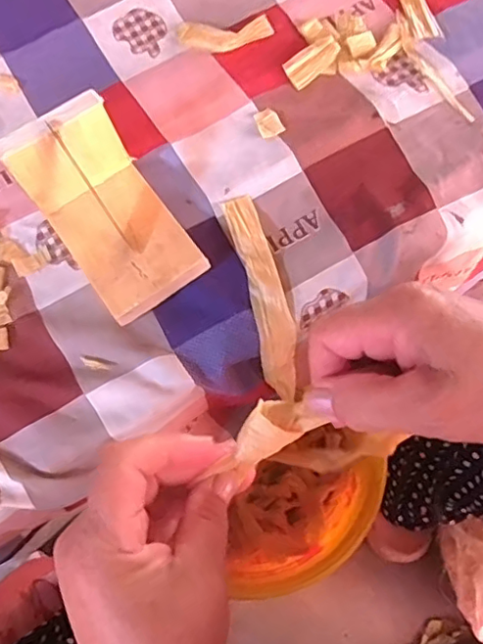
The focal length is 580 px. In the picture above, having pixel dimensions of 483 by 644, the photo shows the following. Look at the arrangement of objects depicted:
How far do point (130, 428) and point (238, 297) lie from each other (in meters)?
0.119

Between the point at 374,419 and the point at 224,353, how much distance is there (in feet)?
0.624

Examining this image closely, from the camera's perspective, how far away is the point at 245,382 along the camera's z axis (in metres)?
0.425

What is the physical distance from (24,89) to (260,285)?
26.8 cm

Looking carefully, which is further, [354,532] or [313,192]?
[354,532]

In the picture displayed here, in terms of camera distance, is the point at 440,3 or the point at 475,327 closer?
the point at 475,327

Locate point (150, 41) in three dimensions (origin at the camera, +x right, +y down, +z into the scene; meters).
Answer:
(-0.077, -0.236, 0.500)

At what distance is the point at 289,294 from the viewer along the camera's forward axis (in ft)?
1.360

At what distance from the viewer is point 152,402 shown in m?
0.402

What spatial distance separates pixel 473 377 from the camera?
0.220 meters

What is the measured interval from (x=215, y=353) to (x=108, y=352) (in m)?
0.076

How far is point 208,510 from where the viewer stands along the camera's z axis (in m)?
0.250

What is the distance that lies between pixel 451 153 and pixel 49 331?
0.329 metres

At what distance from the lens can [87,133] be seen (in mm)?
394

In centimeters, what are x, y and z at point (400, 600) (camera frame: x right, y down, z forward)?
(19.7, 34.7, 70.4)

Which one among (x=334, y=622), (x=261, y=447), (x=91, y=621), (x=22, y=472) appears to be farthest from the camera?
(x=334, y=622)

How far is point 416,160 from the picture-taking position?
1.467 feet

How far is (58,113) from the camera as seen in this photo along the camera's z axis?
1.249 ft

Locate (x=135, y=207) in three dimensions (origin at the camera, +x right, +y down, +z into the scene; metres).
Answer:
(-0.077, -0.084, 0.427)

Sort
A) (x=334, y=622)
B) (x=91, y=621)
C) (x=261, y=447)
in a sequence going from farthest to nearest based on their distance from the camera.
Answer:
(x=334, y=622)
(x=261, y=447)
(x=91, y=621)

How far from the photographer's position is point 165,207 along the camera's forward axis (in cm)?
42.6

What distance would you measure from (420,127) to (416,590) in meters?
0.551

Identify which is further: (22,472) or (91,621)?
(22,472)
